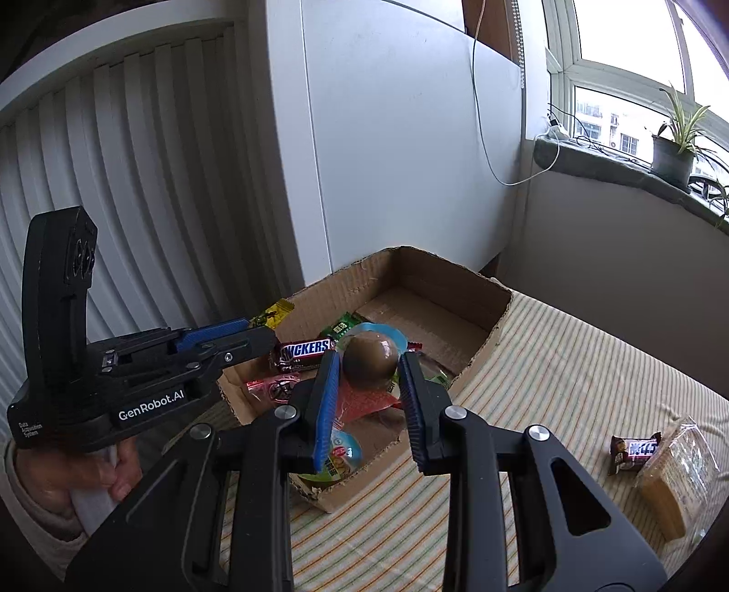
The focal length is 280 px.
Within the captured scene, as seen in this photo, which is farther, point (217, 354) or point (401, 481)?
point (401, 481)

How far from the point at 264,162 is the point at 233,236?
141 mm

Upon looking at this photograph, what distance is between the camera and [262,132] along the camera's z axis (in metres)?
0.210

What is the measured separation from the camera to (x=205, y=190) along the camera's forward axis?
28.7 cm

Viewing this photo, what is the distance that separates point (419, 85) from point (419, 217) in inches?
7.44

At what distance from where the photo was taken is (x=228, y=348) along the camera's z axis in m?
0.138

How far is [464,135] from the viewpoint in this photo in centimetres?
39.3

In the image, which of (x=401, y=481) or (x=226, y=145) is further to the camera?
(x=226, y=145)

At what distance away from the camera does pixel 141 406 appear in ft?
0.239

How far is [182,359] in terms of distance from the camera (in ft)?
0.365

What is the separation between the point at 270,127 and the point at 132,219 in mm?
205

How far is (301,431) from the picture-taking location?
0.073m

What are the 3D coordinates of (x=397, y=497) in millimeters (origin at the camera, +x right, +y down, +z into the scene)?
(24, 153, 162)

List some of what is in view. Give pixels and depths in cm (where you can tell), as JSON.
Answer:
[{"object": "brown chocolate ball pack", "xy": [370, 358], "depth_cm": 11.1}, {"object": "wrapped sandwich", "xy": [675, 483]}, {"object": "cardboard box", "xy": [479, 314], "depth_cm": 29.4}, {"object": "small chocolate bar", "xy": [636, 451]}, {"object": "striped bench", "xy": [570, 378], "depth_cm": 22.3}]

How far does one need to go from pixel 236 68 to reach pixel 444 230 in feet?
1.278

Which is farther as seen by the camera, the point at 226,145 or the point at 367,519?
the point at 226,145

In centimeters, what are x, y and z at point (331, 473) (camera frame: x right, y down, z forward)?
(-2.4, 12.7, 16.1)

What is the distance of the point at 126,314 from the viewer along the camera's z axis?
0.267m
